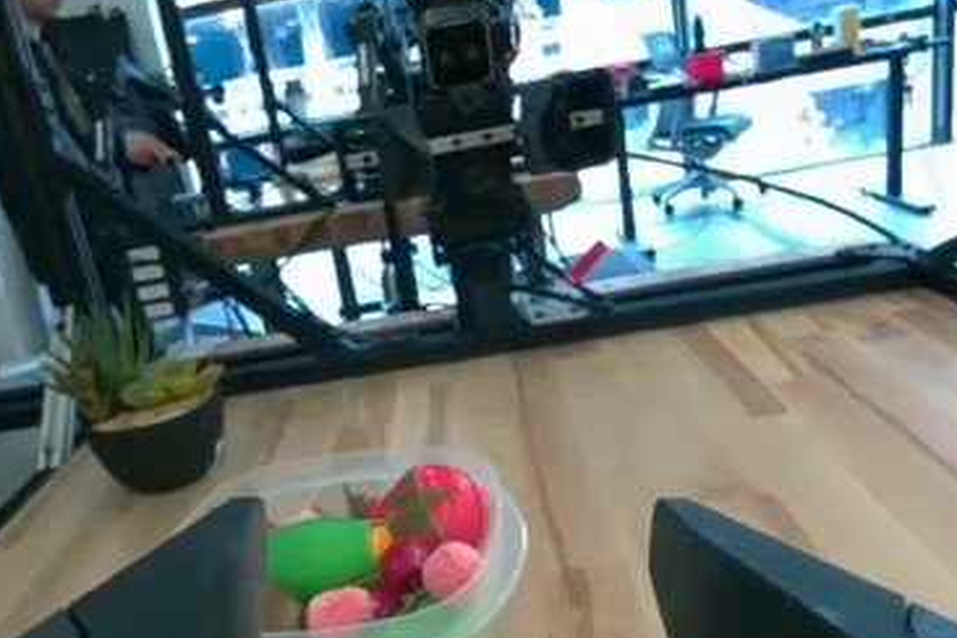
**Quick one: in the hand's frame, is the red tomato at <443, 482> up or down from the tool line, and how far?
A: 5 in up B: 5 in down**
B

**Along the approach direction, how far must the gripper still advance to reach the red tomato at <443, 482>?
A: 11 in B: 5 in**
A

